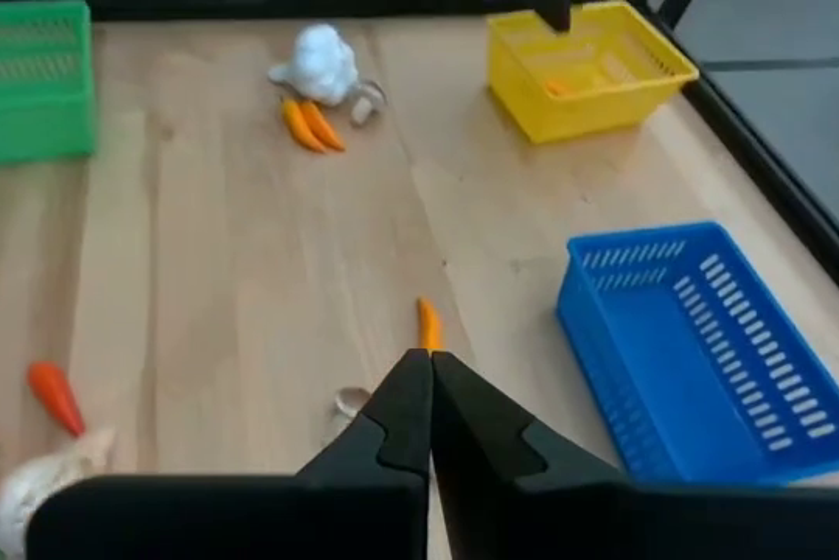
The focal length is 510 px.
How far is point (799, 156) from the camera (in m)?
1.854
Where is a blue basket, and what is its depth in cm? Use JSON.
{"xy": [723, 405], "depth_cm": 31.2}
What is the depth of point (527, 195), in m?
0.396
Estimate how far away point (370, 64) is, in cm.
46.6
